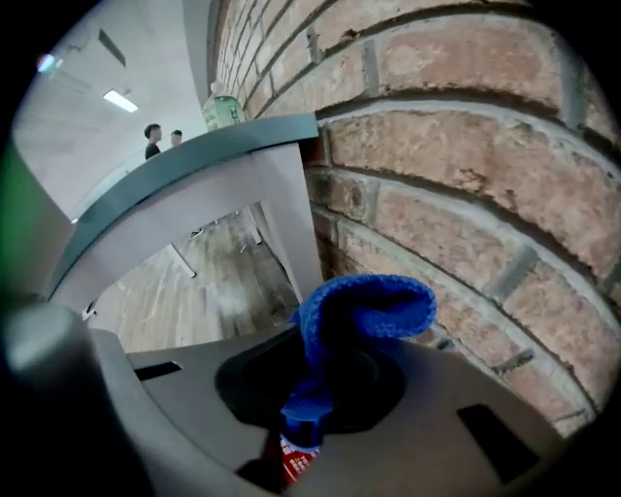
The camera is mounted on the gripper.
Question: What's the distance from my viewpoint to point 189,176? A rough figure will do.
Answer: 10 cm

Question: Which sits in front relative to the camera, point 357,125 or point 248,172?
Answer: point 357,125

Question: Estimate, in the real 3D scene, the distance from point 250,280 to point 248,172. A rough figure will do.
Answer: 102 cm

Question: Does point 333,161 lie beyond 9 cm of the camera?
Answer: yes

